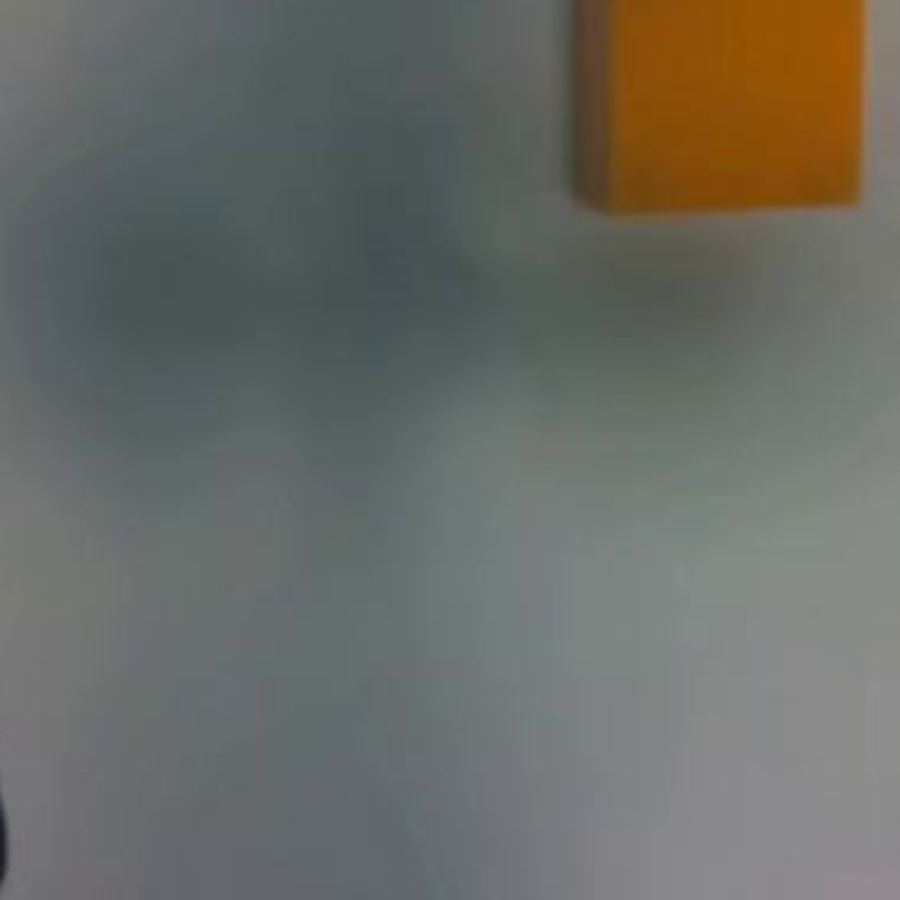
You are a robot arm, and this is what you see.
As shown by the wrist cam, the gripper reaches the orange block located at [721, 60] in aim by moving up.
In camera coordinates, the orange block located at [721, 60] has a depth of 22.4 centimeters.
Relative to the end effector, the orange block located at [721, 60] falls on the right.
